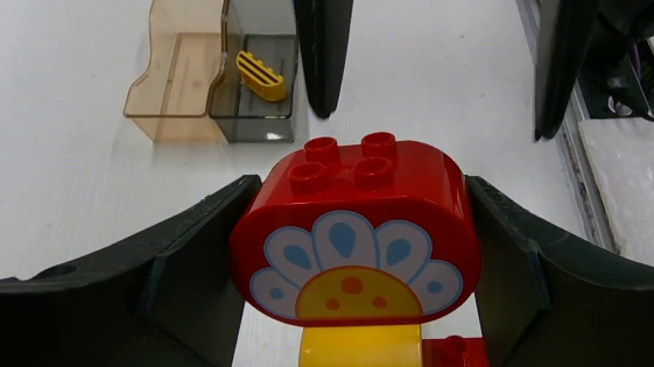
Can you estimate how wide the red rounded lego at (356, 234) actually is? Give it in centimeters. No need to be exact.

roughly 6 cm

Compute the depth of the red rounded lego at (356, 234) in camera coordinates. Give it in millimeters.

roughly 109 mm

